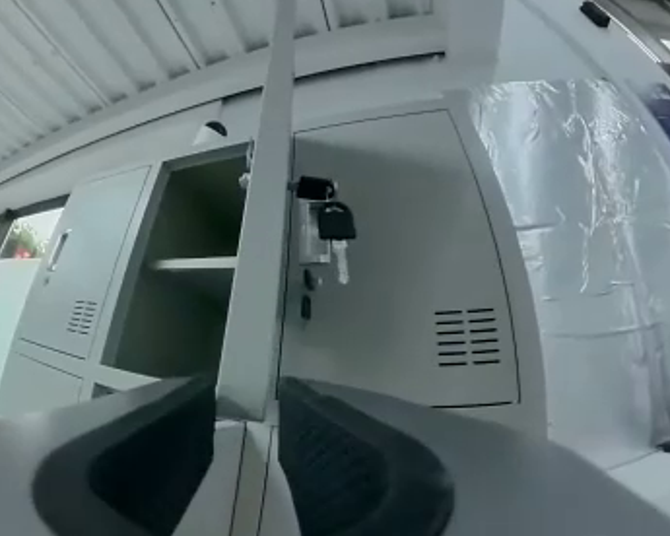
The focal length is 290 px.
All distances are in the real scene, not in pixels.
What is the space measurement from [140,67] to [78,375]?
5.654 ft

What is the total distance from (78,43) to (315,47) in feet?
4.412

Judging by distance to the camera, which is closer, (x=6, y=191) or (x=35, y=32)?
(x=35, y=32)

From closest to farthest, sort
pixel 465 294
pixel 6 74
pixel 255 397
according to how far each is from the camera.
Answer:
pixel 255 397
pixel 465 294
pixel 6 74

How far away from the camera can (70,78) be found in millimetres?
1089

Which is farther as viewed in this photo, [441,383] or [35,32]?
[35,32]

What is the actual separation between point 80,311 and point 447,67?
1570 mm

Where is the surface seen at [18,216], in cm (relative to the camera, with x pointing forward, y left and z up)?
(180.1, 311.6, 44.5)

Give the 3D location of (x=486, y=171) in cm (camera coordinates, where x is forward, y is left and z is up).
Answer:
(40.5, -21.8, 12.7)

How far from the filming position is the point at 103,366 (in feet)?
1.169

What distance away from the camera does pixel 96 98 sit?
1.278 m

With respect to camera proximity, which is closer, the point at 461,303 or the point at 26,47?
the point at 461,303

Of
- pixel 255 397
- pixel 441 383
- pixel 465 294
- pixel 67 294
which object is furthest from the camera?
pixel 67 294

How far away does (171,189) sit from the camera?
54.7 centimetres

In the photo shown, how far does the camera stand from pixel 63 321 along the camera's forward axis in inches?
15.57

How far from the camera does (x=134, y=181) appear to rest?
0.513 m

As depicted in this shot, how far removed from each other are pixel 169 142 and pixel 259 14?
0.852 metres

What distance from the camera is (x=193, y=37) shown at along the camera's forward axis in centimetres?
111.6

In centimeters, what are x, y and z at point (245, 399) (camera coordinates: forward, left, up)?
(11.5, 3.4, -5.6)

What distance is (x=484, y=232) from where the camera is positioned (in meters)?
0.373

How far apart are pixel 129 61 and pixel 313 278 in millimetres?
1769

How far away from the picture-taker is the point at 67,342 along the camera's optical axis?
377mm

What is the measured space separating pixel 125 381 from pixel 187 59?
1.656m
